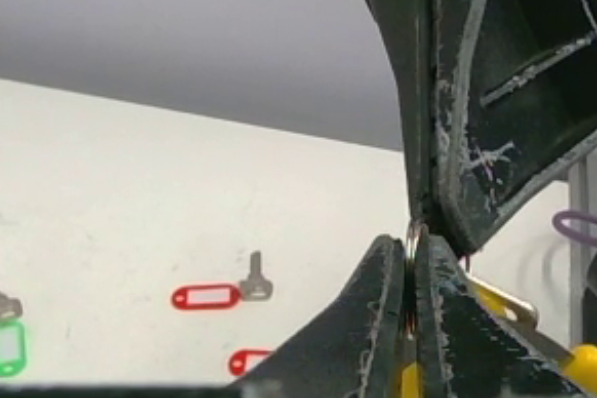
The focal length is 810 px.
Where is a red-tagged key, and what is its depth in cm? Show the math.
Pixel: (189, 298)
Opposite edges: (171, 300), (238, 295)
Size in pixels = sqrt((238 - 171)^2 + (300 - 295)^2) = 67 px
Physical size ≈ 4.8 cm
Distance from the camera = focal length * physical size / size in pixels = 810 * 4.8 / 67 = 58.0 cm
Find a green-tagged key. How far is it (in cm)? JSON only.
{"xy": [7, 339], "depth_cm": 53.7}
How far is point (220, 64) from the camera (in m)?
0.813
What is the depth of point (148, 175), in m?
0.697
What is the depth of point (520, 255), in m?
0.674
